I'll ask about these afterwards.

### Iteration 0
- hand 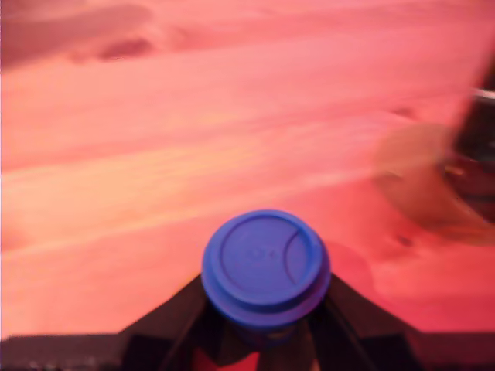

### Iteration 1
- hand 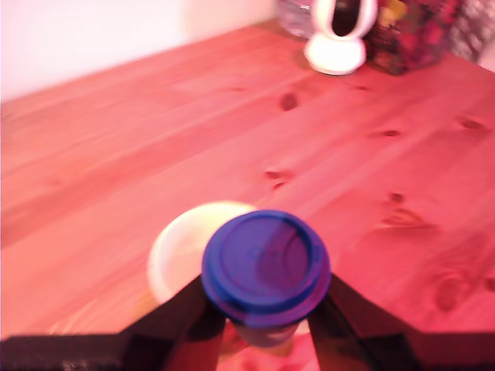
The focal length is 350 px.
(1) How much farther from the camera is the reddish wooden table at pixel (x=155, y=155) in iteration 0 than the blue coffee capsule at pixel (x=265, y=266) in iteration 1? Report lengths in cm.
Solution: 8.6
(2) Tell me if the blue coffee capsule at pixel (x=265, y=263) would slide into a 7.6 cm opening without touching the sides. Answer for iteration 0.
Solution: Yes
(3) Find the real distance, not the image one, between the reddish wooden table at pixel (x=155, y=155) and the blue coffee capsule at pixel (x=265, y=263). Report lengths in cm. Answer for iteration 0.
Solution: 10.6
